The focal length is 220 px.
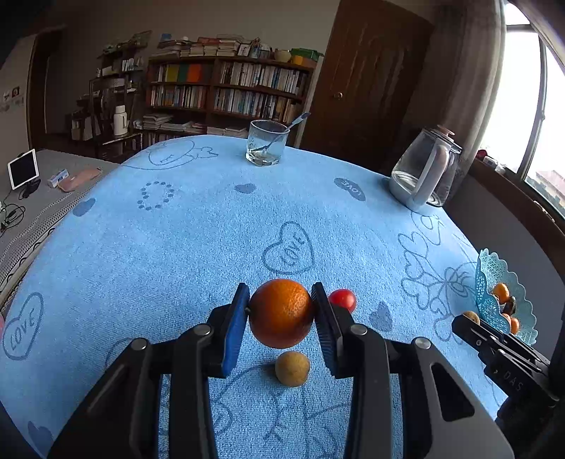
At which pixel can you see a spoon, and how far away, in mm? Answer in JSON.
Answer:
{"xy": [299, 120], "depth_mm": 349}

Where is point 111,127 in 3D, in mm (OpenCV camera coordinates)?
(-1483, -924, 1300)

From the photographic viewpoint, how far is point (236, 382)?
127 millimetres

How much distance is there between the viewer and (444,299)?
233 mm

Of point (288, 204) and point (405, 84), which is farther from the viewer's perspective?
point (405, 84)

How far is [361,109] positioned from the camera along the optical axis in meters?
1.621

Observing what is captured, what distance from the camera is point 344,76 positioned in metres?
1.477

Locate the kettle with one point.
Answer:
(424,170)

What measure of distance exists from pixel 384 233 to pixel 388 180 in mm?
282

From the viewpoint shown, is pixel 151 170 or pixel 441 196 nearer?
pixel 151 170

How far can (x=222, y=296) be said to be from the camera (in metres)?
0.180

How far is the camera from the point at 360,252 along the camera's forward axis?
0.272 meters

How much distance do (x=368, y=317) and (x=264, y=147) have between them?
333mm

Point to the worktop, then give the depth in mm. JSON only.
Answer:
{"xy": [177, 247], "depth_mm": 204}

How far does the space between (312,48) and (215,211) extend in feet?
6.366

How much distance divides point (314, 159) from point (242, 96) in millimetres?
1574

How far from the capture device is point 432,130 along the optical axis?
13.91 inches

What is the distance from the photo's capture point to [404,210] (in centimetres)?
40.5

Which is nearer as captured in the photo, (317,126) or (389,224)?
(389,224)

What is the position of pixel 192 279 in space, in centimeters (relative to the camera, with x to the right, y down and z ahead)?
(-8.0, 4.2, 18.4)
